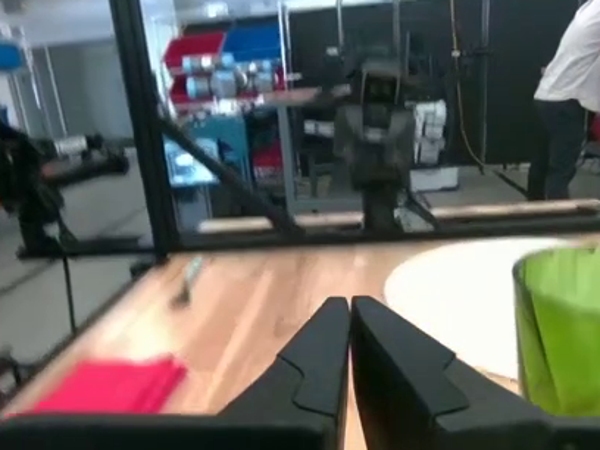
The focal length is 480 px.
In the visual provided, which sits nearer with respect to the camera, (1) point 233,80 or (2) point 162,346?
(2) point 162,346

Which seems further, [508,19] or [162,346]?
[508,19]

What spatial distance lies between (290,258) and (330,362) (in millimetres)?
662

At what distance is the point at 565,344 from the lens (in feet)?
0.643

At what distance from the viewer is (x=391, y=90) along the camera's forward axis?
1.878 ft

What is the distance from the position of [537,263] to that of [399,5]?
180.02 inches

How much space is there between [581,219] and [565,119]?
2.326 m

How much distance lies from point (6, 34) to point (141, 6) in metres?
4.268

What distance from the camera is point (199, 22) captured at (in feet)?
15.645

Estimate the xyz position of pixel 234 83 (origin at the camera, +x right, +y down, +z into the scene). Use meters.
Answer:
(-0.364, -0.788, 2.648)

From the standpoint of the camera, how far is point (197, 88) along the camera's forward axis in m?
2.635

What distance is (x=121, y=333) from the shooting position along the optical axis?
543 millimetres

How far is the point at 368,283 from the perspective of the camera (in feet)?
2.007

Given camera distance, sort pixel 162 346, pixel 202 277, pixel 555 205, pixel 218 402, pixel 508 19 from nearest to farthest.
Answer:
pixel 218 402 < pixel 162 346 < pixel 202 277 < pixel 555 205 < pixel 508 19

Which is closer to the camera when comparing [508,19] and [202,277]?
[202,277]

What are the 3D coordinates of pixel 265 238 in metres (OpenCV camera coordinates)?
(-0.057, 0.024, 0.789)

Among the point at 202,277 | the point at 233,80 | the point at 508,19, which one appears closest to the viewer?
the point at 202,277

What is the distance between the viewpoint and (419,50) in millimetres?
4156

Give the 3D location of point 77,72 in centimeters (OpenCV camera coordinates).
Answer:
(-205.8, -140.4, 438.0)

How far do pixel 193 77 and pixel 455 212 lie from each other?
2125 millimetres

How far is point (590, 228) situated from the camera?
71.4cm

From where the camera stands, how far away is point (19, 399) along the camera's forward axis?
1.413 ft
